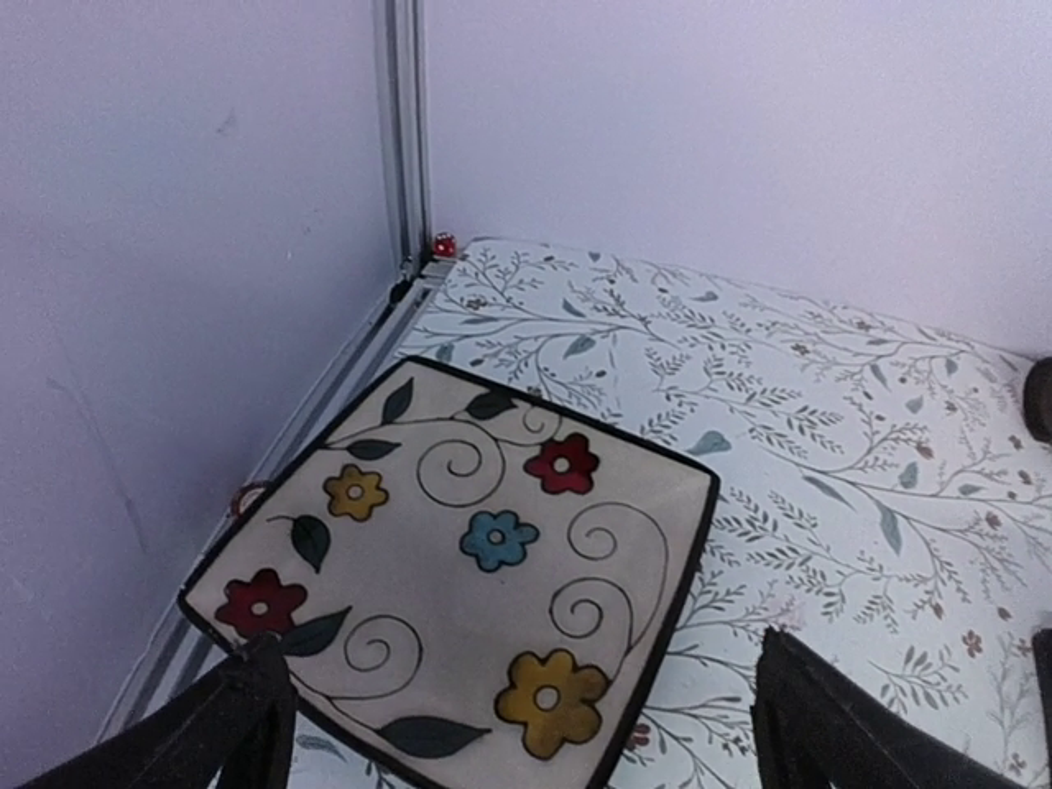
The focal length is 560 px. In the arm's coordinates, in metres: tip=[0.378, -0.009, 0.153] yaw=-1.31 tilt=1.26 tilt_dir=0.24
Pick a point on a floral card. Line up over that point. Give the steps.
Floral card: pixel (469, 562)
Going straight down, the gripper lands at: (504, 768)
Gap right in the picture: about -0.018 m
Gap up in the picture: about 0.100 m
Picture right, in the arm's axes = (cos(yaw), sin(yaw)) = (cos(-1.31), sin(-1.31)) = (0.258, -0.966)
Picture up, in the arm's axes = (-sin(yaw), cos(yaw)) = (0.966, 0.258)
Move = gap right * picture right + gap up * picture up = -0.018 * (0.258, -0.966) + 0.100 * (0.966, 0.258) = (0.092, 0.043) m
Target = tip + move = (0.378, -0.009) + (0.092, 0.043) = (0.470, 0.034) m
Length of the move = sqrt(0.092^2 + 0.043^2) = 0.102 m
Lined up before moving (within 0.02 m)? 0.102 >= 0.02, so no
